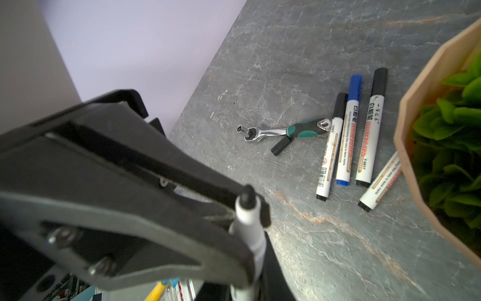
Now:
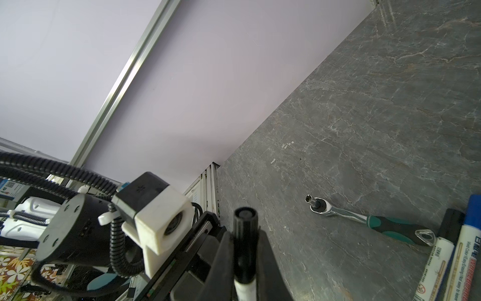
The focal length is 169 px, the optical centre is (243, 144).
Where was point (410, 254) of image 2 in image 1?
[318, 142]
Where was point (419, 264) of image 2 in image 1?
[323, 146]
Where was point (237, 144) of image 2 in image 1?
[179, 113]
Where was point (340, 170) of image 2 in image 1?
[265, 99]
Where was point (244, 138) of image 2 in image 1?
[184, 105]
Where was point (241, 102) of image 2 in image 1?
[170, 64]
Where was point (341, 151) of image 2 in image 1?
[264, 83]
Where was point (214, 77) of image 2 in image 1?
[128, 36]
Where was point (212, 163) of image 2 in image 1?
hidden
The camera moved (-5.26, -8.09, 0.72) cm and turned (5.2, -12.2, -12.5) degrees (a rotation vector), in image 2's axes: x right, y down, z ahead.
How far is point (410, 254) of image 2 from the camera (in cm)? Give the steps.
In image 1: (318, 142)
Lens distortion: small, but non-square pixels can throw off triangulation
Depth ~ 20.9 cm
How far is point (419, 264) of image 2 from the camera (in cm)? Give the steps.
In image 1: (323, 146)
Lens distortion: small, but non-square pixels can throw off triangulation
Depth ~ 20.2 cm
